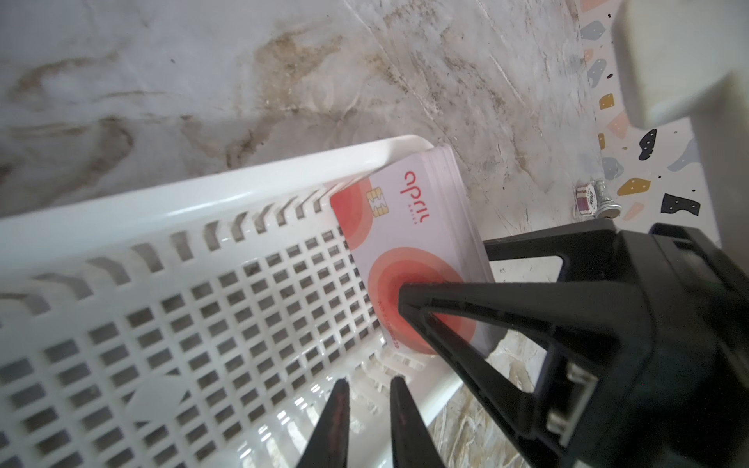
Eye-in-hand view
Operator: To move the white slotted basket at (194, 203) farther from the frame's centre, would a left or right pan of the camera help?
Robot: right
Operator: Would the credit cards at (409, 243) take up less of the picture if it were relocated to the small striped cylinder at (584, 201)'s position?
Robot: yes
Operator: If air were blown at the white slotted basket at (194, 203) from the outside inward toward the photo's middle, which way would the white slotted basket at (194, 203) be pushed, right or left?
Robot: right
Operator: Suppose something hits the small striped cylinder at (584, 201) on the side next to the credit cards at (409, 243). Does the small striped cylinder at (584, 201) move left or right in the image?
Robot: right
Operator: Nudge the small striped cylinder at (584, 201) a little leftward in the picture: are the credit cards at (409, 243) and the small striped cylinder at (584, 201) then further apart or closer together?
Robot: closer together
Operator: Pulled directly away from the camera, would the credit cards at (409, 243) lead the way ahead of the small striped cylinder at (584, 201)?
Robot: no
